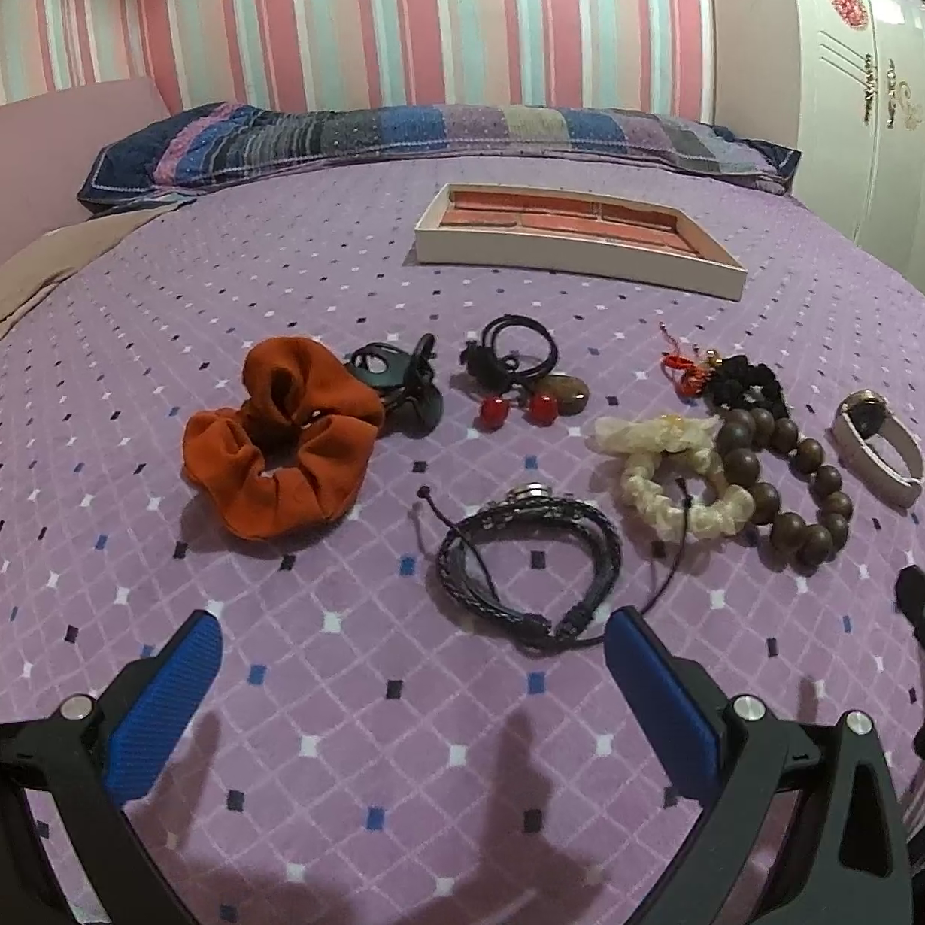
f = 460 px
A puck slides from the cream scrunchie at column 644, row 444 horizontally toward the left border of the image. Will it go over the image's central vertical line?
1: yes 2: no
1: yes
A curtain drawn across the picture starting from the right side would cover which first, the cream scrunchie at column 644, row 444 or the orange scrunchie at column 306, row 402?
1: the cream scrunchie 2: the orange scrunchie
1: the cream scrunchie
